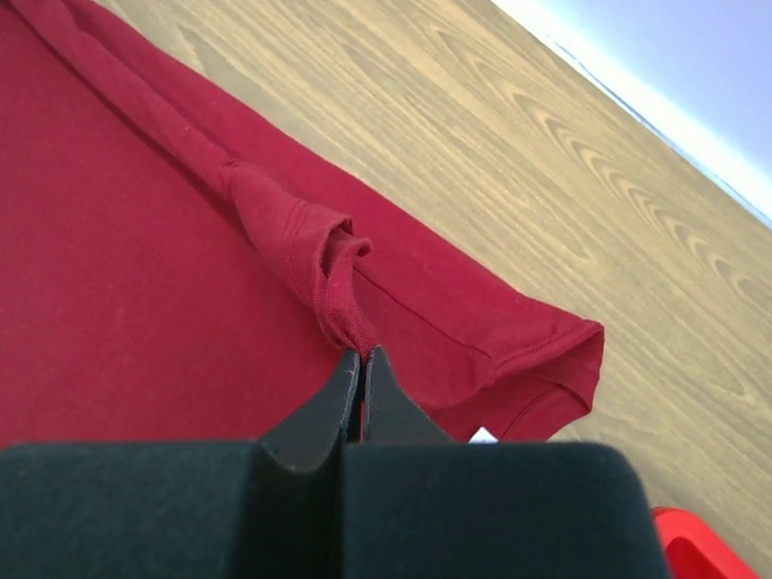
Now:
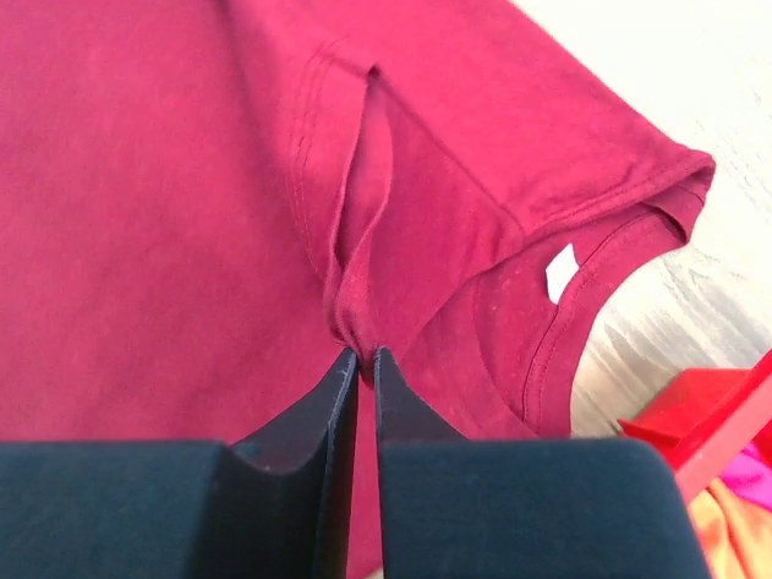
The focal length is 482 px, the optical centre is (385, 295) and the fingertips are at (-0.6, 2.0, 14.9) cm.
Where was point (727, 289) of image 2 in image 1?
[636, 446]
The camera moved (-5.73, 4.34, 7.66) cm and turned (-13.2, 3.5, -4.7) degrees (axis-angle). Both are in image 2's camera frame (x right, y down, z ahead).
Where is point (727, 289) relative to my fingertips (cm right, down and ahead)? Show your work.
Match in image 1: (636, 446)
Lens distortion: small
With the camera's turn undone = (636, 446) rotated by (13.2, -3.5, 4.7) degrees = (581, 345)
Disparity in x = 581 - 727 = -146 px
Pixels from centre = 581 - 385 = 196 px
Depth = (focal length * move right - pixels from centre * move ahead) / disparity = (482 * (-5.73) - 196 * 7.66) / (-146) = (-2761.86 - 1501.36) / (-146) = -4263.22 / (-146) = 29.2 cm
Right of the camera: about 21.1 cm
Down from the camera: about -0.3 cm
Offset = (right, down, depth) - fingertips = (21.1, -0.3, 29.2) - (-0.6, 2.0, 14.9) = (21.7, -2.3, 14.3) cm
If I closed now, would that point be between the fingertips? no
